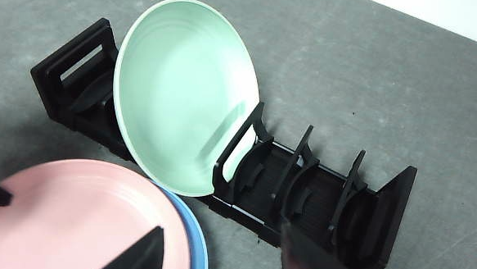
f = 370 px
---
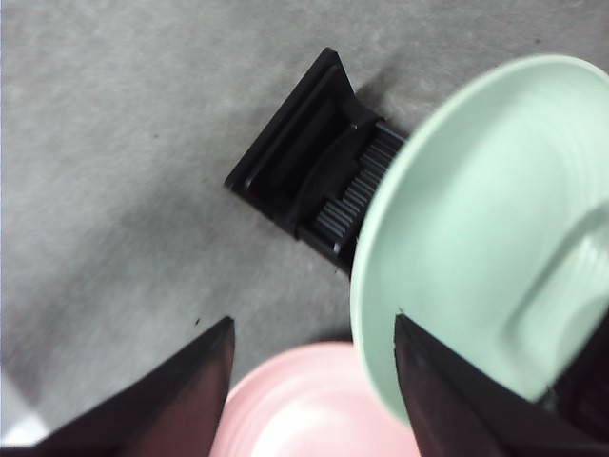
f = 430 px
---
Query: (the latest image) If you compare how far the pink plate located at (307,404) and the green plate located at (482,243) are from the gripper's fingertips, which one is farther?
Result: the pink plate
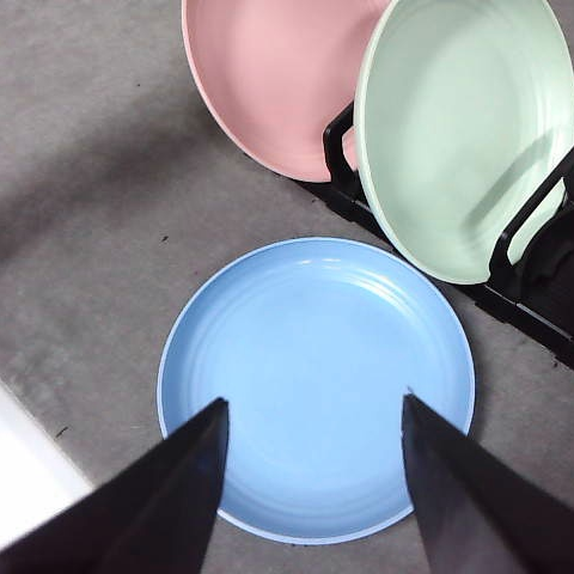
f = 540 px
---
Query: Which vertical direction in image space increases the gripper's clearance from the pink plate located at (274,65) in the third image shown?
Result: down
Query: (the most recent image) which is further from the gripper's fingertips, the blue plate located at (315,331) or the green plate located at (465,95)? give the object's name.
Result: the green plate
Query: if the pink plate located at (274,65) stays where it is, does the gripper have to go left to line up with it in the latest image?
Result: yes
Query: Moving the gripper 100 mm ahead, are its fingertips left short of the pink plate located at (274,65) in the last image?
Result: yes
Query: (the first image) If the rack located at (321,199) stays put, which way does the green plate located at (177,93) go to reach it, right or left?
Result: right
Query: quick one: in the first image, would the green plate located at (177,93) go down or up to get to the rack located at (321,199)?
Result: down
